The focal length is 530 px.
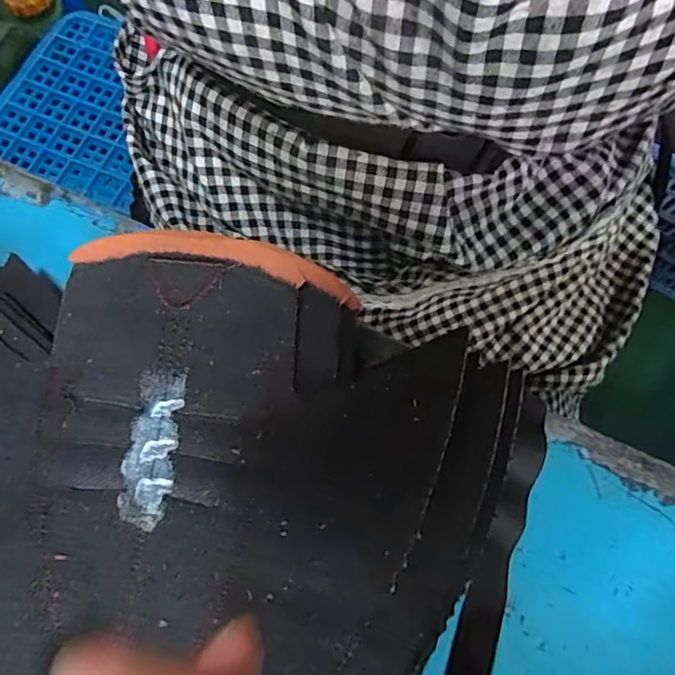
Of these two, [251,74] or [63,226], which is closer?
[251,74]

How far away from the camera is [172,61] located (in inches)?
10.92

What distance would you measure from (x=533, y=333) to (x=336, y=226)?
0.179m

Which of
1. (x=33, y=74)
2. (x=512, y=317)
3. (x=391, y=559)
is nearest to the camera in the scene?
(x=391, y=559)

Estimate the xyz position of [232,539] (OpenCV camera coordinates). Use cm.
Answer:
(-3.5, 6.6, 17.6)

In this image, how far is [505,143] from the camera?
21.3 cm

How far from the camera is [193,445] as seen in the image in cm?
18.3

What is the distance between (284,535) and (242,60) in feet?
0.565

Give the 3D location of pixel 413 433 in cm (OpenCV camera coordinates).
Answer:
(2.5, 3.2, 18.4)

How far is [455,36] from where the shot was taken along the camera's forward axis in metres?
0.155

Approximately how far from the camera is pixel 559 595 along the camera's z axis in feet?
0.689

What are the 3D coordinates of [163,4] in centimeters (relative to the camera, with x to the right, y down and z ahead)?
(-6.3, -12.0, 18.0)

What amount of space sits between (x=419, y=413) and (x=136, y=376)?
10.1cm

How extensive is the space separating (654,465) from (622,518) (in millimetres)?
25

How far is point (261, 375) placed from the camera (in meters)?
0.190

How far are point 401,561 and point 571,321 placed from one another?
299 mm

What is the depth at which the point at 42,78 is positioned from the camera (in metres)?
0.756

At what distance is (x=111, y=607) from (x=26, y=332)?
0.105m

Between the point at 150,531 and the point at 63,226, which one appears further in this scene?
the point at 63,226

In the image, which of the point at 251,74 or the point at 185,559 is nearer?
the point at 185,559

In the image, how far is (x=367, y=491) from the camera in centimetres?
17.9

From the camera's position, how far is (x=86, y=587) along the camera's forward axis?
0.168 meters

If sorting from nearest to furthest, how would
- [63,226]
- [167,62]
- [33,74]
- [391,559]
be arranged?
[391,559]
[63,226]
[167,62]
[33,74]
